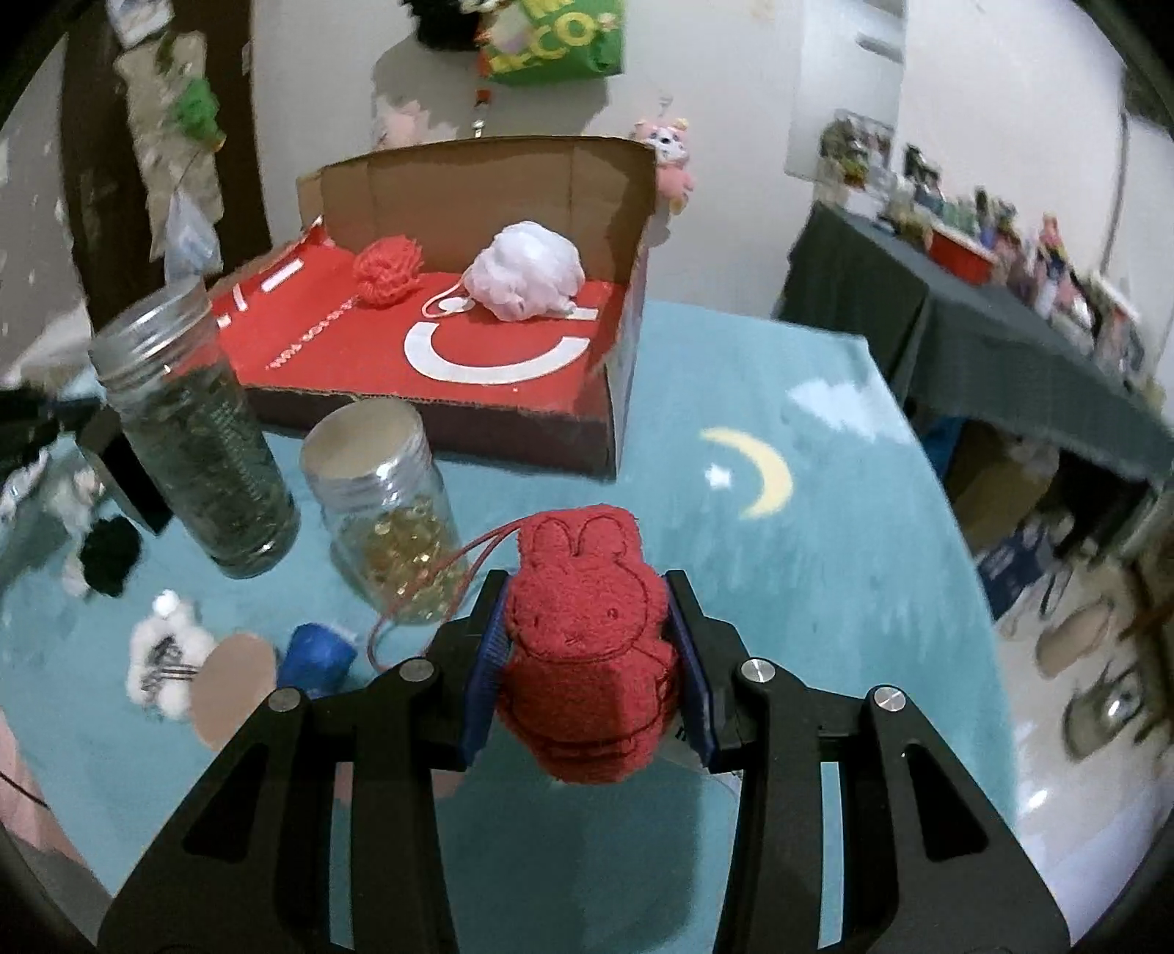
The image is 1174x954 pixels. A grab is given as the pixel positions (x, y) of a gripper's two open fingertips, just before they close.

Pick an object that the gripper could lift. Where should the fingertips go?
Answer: [[303, 543], [468, 471]]

